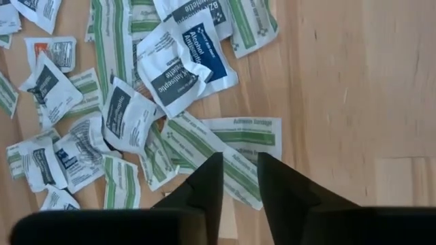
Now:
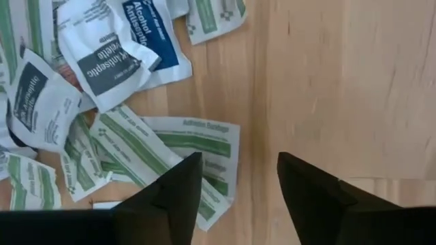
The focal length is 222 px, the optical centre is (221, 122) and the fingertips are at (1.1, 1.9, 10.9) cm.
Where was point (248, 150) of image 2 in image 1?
[290, 138]
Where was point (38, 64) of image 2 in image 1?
[123, 87]
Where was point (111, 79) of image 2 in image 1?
[175, 92]
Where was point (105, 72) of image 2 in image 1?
[171, 87]
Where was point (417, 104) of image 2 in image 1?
out of view
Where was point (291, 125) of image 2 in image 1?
[326, 115]
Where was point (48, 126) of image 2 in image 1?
[132, 133]
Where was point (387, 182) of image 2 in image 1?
[426, 160]
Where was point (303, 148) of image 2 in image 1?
[339, 134]
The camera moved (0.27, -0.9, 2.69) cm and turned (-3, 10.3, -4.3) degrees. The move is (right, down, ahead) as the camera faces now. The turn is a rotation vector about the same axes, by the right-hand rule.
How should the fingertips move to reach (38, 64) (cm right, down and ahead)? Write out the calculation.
In image 1: (123, 87)
Lens distortion: small
With the camera's turn undone = (123, 87) rotated by (3, -10.3, 4.3) degrees = (73, 61)
Parallax in x = 73 - 38 = 35 px
Pixels from centre = 73 - 221 = -148 px
Depth = (focal length * move right - pixels from centre * move ahead) / parallax = (222 * 0.27 - (-148) * 2.69) / 35 = (59.94 - (-398.12)) / 35 = 458.06 / 35 = 13.1 cm
Right of the camera ~ -11.0 cm
Down from the camera ~ -3.5 cm
Offset = (right, down, depth) - fingertips = (-11.0, -3.5, 13.1) - (1.1, 1.9, 10.9) = (-12.1, -5.4, 2.2) cm
Is that point where the fingertips would close? no
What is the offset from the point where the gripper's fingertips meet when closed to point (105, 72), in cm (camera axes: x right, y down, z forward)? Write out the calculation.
In image 1: (171, 87)
Lens distortion: small
With the camera's turn undone = (171, 87) rotated by (3, -10.3, 4.3) degrees = (130, 67)
Parallax in x = 130 - 105 = 25 px
Pixels from centre = 130 - 221 = -91 px
Depth = (focal length * move right - pixels from centre * move ahead) / parallax = (222 * 0.27 - (-91) * 2.69) / 25 = (59.94 - (-244.79)) / 25 = 304.73 / 25 = 12.2 cm
Right of the camera = (x - centre x) * depth / focal length = (105 - 221) * 12.2 / 222 = -6.4 cm
Down from the camera = (y - centre y) * depth / focal length = (72 - 122) * 12.2 / 222 = -2.7 cm
Offset = (right, down, depth) - fingertips = (-6.4, -2.7, 12.2) - (1.1, 1.9, 10.9) = (-7.5, -4.6, 1.3) cm
Is that point where the fingertips would close? no
